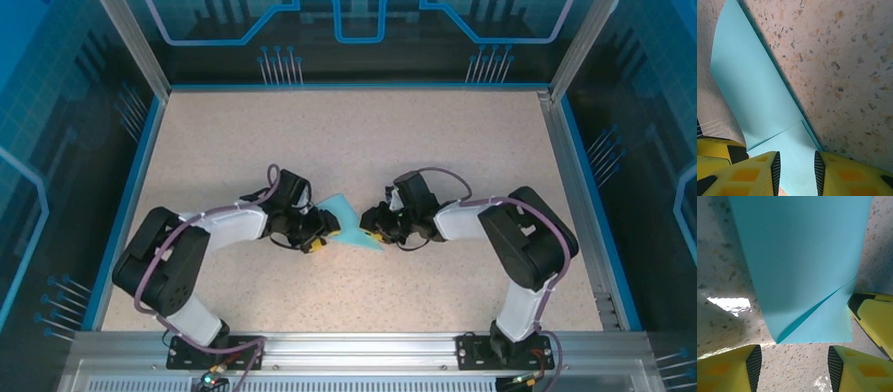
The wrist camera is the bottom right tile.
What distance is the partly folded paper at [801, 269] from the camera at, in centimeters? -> 9.8 cm
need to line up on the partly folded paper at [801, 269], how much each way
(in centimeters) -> 0.3 cm right; 4.1 cm up
